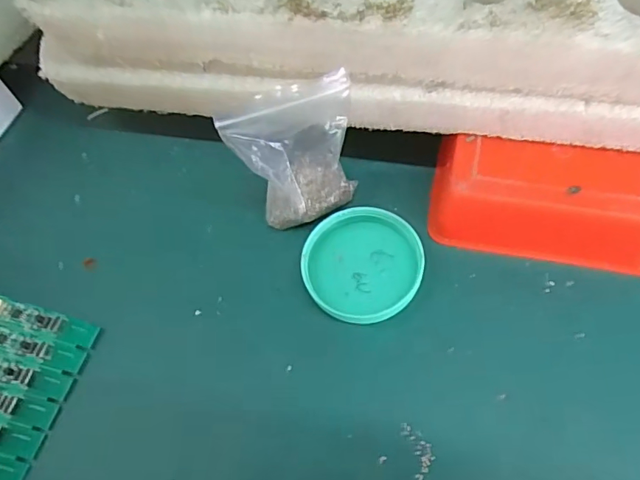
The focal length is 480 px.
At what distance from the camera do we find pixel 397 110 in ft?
0.846

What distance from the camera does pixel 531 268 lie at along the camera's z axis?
0.859 ft

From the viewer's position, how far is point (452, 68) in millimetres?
232

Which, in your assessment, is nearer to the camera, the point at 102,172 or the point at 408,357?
the point at 408,357

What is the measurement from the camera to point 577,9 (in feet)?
0.671

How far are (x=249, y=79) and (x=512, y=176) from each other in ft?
0.503

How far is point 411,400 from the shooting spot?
23.8 cm

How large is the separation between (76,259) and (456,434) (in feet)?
0.787

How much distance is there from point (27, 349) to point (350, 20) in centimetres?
23.2

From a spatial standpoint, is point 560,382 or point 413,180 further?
point 413,180

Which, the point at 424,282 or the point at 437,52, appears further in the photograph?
the point at 424,282

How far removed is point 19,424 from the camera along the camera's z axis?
0.833 feet

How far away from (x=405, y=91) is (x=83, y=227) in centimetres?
21.6

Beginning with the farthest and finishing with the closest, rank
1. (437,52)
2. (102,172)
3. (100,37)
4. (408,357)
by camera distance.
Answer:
(102,172) → (100,37) → (408,357) → (437,52)

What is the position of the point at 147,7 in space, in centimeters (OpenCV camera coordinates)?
(-8.4, -11.4, 24.8)

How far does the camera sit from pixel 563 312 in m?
0.248

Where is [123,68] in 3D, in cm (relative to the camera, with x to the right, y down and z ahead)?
(-11.2, -9.8, 29.1)

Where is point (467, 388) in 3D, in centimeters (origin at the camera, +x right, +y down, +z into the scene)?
(7.5, 7.5, 23.7)

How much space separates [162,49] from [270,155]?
80 millimetres

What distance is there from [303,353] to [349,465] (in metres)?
0.060

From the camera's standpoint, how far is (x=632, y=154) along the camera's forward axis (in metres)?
0.244

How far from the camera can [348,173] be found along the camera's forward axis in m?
0.307

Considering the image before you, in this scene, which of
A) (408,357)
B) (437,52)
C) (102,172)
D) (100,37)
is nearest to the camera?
(437,52)
